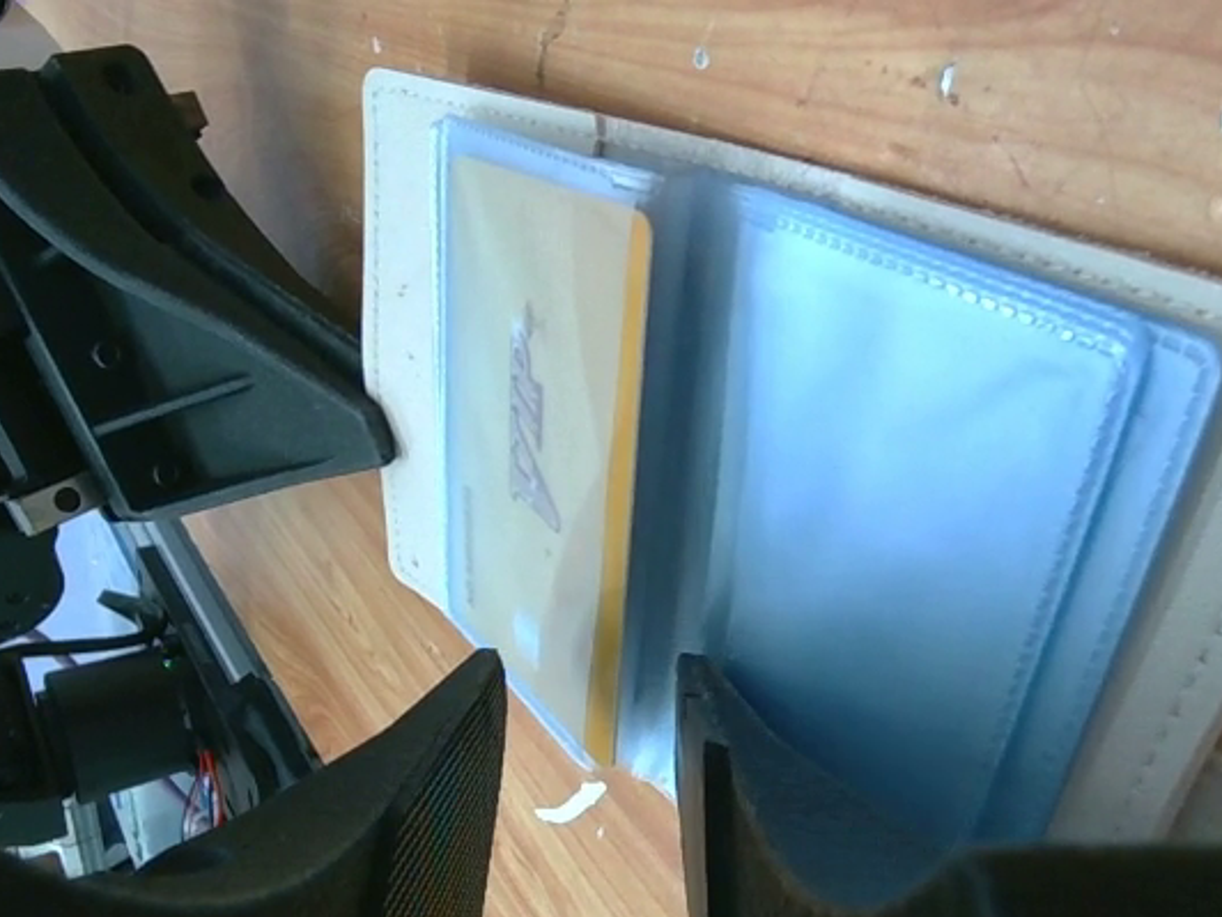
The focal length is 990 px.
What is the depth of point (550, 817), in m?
0.212
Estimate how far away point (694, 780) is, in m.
0.115
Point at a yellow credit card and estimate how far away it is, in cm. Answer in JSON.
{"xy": [550, 247], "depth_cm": 13.5}
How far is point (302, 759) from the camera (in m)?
0.399
